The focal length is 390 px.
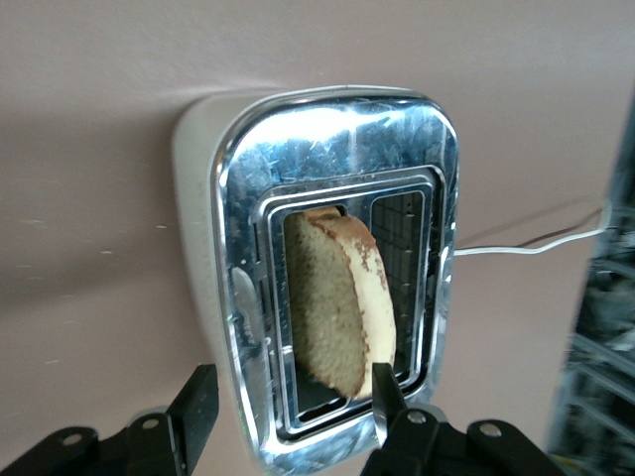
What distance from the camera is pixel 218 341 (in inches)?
8.62

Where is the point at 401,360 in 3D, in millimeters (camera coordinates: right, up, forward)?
(59, -88, 277)

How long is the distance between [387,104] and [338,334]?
12.2cm

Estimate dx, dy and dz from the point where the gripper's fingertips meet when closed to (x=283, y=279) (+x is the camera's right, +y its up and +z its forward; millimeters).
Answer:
(-8, 39, 34)

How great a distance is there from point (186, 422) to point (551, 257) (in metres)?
0.652

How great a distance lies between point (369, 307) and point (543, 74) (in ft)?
1.518

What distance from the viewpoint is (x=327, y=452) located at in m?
0.253

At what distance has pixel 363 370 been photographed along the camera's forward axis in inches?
7.67

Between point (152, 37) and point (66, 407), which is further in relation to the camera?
point (66, 407)

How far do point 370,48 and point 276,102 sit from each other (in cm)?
24.2

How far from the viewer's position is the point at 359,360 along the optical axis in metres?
0.195

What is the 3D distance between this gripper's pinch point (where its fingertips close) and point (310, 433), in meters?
0.101

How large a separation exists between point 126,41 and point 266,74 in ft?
0.364

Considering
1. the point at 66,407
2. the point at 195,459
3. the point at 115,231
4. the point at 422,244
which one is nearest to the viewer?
the point at 195,459

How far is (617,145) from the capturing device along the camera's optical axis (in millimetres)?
599

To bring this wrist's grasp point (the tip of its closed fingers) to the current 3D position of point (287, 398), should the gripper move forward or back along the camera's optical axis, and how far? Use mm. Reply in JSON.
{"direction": "forward", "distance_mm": 61}

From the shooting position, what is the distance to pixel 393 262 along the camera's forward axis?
0.831 feet

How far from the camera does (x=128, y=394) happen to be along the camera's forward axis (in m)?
0.375

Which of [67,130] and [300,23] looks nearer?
[67,130]

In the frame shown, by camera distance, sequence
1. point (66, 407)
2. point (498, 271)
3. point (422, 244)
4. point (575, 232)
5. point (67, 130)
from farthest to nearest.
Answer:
1. point (575, 232)
2. point (498, 271)
3. point (66, 407)
4. point (67, 130)
5. point (422, 244)

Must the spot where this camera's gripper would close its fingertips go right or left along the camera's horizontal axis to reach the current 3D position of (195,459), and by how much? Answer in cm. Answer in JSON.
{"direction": "left", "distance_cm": 3.0}

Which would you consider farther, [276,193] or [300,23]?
[300,23]

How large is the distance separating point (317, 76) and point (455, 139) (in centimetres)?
18.6

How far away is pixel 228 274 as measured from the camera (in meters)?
0.185

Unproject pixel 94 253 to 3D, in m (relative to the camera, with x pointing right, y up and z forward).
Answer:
(-0.191, -0.012, 0.323)

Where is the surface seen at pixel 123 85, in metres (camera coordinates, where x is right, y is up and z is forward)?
(-0.152, 0.119, 0.294)

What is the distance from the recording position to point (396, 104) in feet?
0.650
